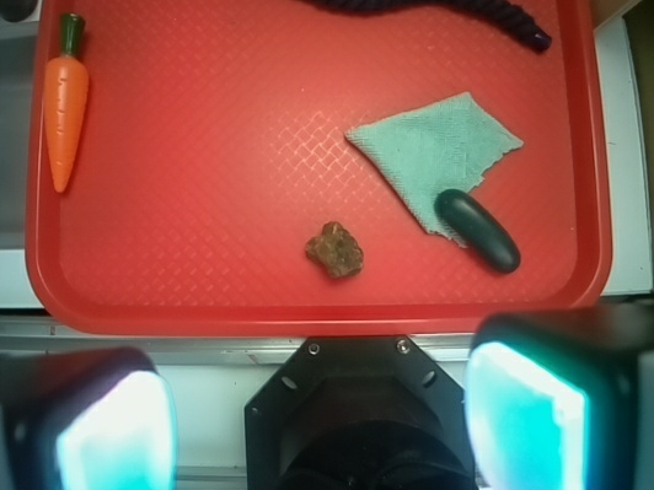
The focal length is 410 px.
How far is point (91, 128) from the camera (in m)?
0.29
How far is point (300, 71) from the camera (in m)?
0.29
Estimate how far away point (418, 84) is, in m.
0.30
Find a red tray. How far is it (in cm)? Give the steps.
Pixel: (320, 311)
Edges: (31, 133), (602, 133)
Span in pixels = 602 - 31 = 571 px
Real span: about 41.5 cm
Distance = focal length * real span / span in pixels = 410 * 41.5 / 571 = 29.8 cm
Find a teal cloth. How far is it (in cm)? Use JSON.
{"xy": [437, 152], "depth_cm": 28.9}
